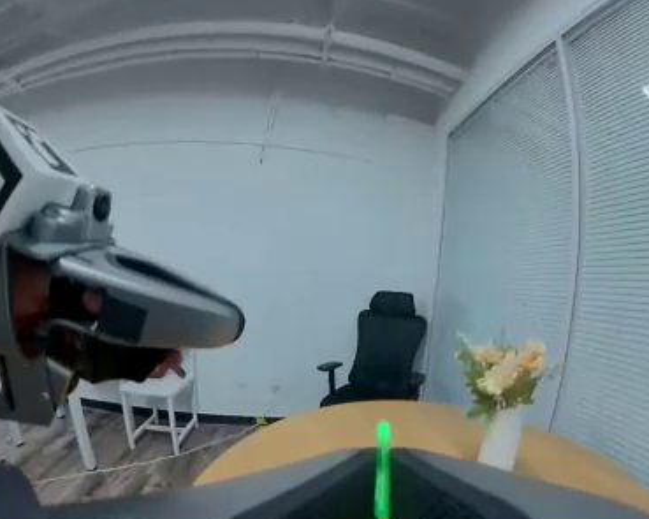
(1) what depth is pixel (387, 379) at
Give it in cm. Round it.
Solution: 175 cm
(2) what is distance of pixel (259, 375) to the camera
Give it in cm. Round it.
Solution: 200 cm
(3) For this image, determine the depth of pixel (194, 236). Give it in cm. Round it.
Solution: 208 cm
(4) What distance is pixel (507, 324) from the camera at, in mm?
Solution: 1005 mm
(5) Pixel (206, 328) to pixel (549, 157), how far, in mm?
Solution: 1341 mm
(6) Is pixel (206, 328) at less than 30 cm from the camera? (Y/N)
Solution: Y
